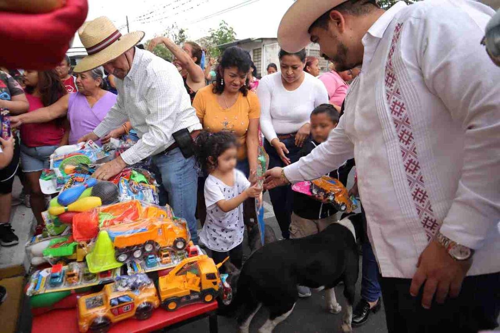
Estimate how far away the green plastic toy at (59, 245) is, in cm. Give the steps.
Opposite edges: (43, 250), (75, 249)
Physical span ≈ 16.7 cm
Apparent span = √((75 − 43)² + (250 − 249)²) = 32 px
Focal length ≈ 310 px
Depth = focal length × physical span ÷ apparent span = 310 × 16.7 ÷ 32 = 161.8 cm
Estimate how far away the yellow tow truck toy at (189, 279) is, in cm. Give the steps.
Opposite edges: (157, 289), (219, 275)
Physical span ≈ 29.5 cm
Apparent span = √((219 − 157)² + (289 − 275)²) = 64 px
Depth = focal length × physical span ÷ apparent span = 310 × 29.5 ÷ 64 = 142.9 cm
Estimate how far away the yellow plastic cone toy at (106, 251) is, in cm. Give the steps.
Opposite edges: (100, 230), (117, 268)
Physical span ≈ 19.1 cm
Apparent span = √((117 − 100)² + (268 − 230)²) = 42 px
Depth = focal length × physical span ÷ apparent span = 310 × 19.1 ÷ 42 = 141.0 cm
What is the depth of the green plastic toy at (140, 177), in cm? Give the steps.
Opposite edges: (130, 174), (148, 181)
Physical span ≈ 14.4 cm
Apparent span = √((148 − 130)² + (181 − 174)²) = 19 px
Depth = focal length × physical span ÷ apparent span = 310 × 14.4 ÷ 19 = 234.9 cm
